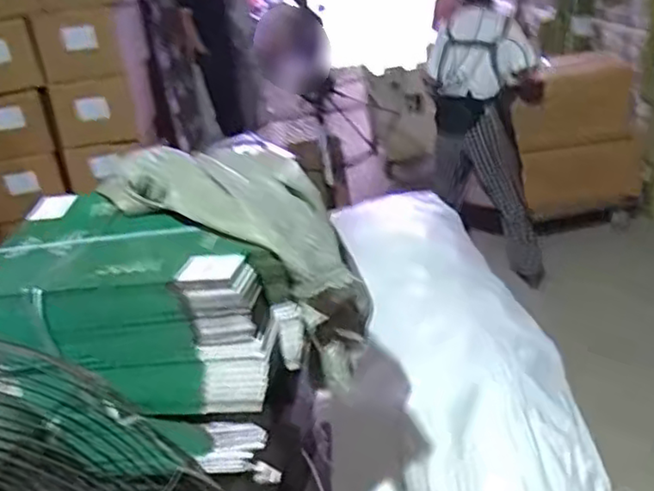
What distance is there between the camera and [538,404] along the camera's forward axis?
183.7 centimetres

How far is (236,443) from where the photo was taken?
1.079 metres

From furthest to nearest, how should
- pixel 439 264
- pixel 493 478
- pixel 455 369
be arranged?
pixel 439 264, pixel 455 369, pixel 493 478

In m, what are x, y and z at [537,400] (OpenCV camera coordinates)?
(0.573, 0.421, 1.845)

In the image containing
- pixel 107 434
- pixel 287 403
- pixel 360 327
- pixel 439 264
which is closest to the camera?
pixel 107 434

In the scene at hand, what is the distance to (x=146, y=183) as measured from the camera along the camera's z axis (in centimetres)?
123.5

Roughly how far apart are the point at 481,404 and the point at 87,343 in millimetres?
1148

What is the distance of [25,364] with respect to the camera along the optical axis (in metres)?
0.930

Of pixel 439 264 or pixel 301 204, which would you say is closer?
pixel 301 204

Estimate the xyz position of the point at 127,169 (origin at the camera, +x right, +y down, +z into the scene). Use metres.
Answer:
(-0.371, -0.142, 1.275)

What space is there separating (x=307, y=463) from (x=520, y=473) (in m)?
0.608

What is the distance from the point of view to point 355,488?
5.735 feet

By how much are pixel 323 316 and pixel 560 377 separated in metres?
1.124

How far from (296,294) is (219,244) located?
5.84 inches

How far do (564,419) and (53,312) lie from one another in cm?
141.1

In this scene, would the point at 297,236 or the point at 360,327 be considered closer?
the point at 297,236

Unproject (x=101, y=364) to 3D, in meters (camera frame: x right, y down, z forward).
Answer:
(-0.352, 0.186, 1.066)

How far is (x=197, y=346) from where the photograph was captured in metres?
1.046

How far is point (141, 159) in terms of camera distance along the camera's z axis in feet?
4.072

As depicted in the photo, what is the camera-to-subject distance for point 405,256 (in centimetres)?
246.6

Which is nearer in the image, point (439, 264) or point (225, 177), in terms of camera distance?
point (225, 177)

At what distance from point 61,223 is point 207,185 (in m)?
0.304

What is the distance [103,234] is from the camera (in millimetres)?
1272
